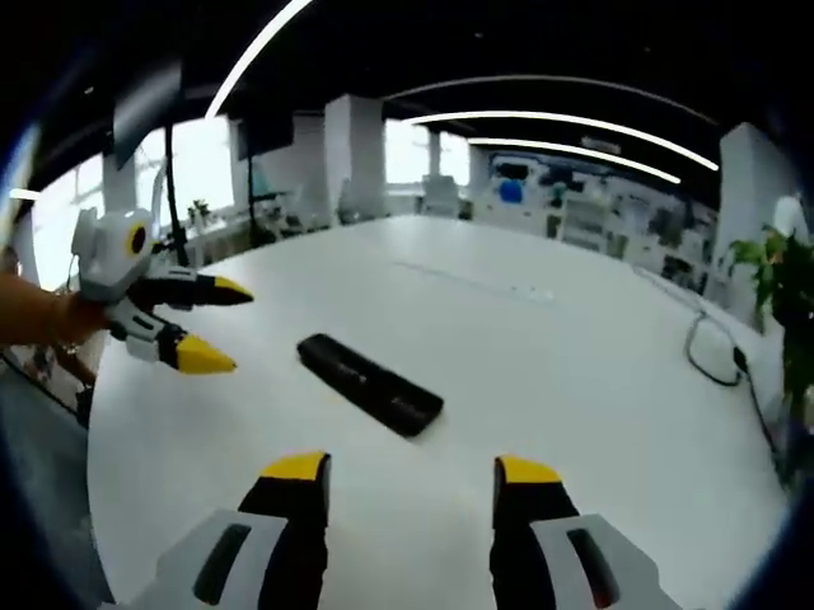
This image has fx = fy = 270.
[request] Is the breadth of the remote smaller than 60mm?
[reply] yes
[request] what is distance of the remote to the camera
[reply] ~210mm
